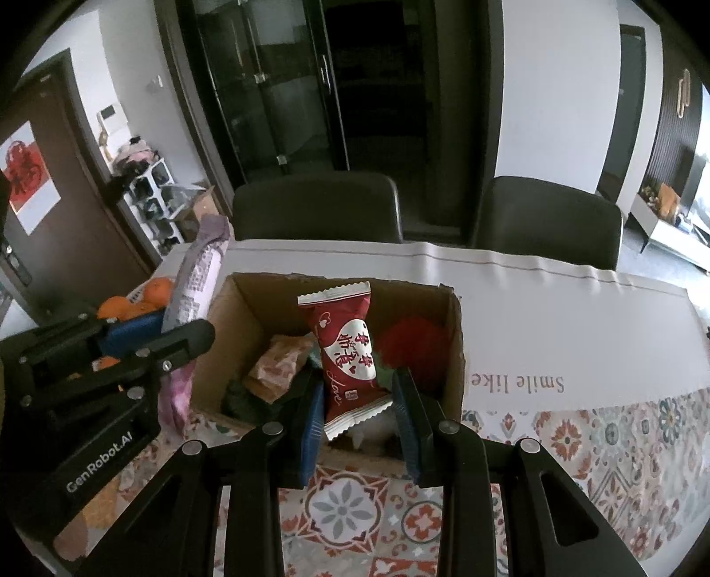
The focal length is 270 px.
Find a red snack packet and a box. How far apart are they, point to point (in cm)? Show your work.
Red snack packet: pixel (336, 311), depth ≈ 12.0 cm
Box: pixel (255, 307), depth ≈ 30.6 cm
Gap across the image ≈ 11.2 cm
Depth gap = 30.6 − 12.0 = 18.6 cm
Total distance = √(gap across the image² + depth gap²) = √(11.2² + 18.6²) = 21.7 cm
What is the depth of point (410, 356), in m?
0.235
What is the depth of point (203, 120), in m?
1.077
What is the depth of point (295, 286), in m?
0.261
